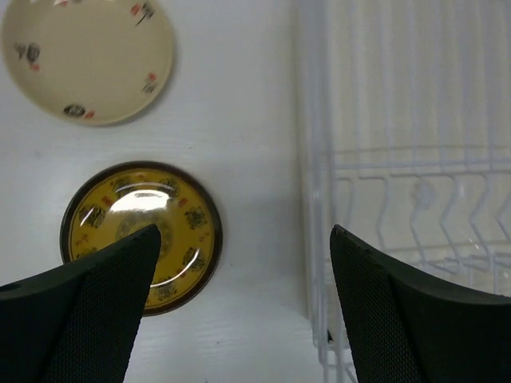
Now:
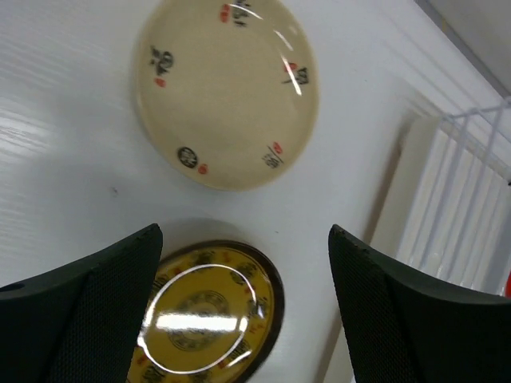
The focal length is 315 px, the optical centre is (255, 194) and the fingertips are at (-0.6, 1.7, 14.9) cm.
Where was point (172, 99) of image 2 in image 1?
[49, 75]
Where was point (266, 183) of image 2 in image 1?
[148, 104]
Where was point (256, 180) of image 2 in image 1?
[139, 105]
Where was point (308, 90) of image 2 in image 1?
[159, 18]
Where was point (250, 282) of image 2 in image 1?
[179, 196]
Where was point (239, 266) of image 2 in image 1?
[160, 184]
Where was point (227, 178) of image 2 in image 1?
[113, 113]
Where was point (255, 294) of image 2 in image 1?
[190, 206]
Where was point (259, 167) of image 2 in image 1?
[139, 96]
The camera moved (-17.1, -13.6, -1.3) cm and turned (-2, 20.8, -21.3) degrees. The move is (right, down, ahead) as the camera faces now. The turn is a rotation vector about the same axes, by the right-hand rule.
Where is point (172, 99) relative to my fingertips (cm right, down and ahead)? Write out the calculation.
Match in image 1: (49, 75)
Lens distortion: small
Without the rotation = (49, 75) rotated by (2, -20.8, 21.3) degrees = (-84, -105)
Shift in x = -84 - 172 = -256 px
Pixels from centre = -84 - 255 = -339 px
Depth = (focal length · move right - pixels from centre · move ahead) / shift = (315 · (-17.1) - (-339) · (-1.3)) / (-256) = (-5386.5 - 440.7) / (-256) = -5827.2 / (-256) = 22.8 cm
Right of the camera = (x - centre x) · depth / focal length = (172 - 255) · 22.8 / 315 = -6.0 cm
Down from the camera = (y - centre y) · depth / focal length = (99 - 194) · 22.8 / 315 = -6.9 cm
Offset = (right, down, depth) - fingertips = (-6.0, -6.9, 22.8) - (-0.6, 1.7, 14.9) = (-5.4, -8.6, 7.9) cm
Is that point where the fingertips would close? no
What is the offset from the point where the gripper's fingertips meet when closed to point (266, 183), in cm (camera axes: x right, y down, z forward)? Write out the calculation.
Match in image 1: (148, 104)
Lens distortion: small
Without the rotation = (148, 104) rotated by (2, -20.8, 21.3) degrees = (52, 9)
Shift in x = 52 - 266 = -214 px
Pixels from centre = 52 - 255 = -203 px
Depth = (focal length · move right - pixels from centre · move ahead) / shift = (315 · (-17.1) - (-203) · (-1.3)) / (-214) = (-5386.5 - 263.9) / (-214) = -5650.4 / (-214) = 26.4 cm
Right of the camera = (x - centre x) · depth / focal length = (266 - 255) · 26.4 / 315 = 0.9 cm
Down from the camera = (y - centre y) · depth / focal length = (183 - 194) · 26.4 / 315 = -0.9 cm
Offset = (right, down, depth) - fingertips = (0.9, -0.9, 26.4) - (-0.6, 1.7, 14.9) = (1.5, -2.6, 11.5) cm
Is that point where the fingertips would close? no
